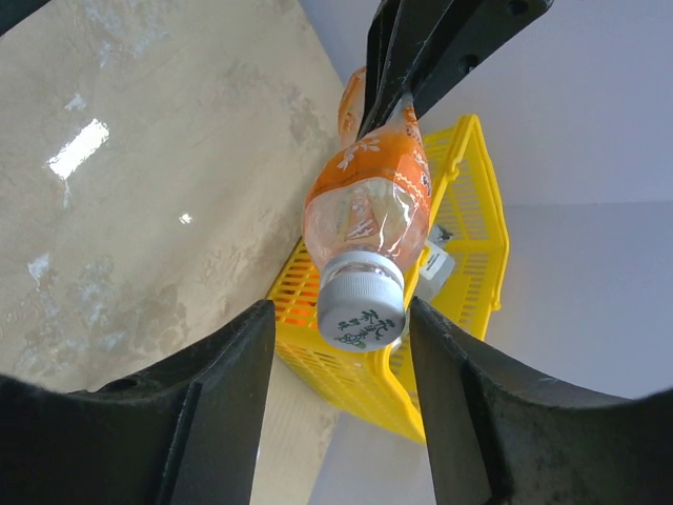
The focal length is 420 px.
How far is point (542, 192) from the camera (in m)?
0.843
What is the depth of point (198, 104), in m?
0.508
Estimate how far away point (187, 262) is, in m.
0.501
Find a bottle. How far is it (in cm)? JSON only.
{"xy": [368, 202], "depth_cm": 15.7}
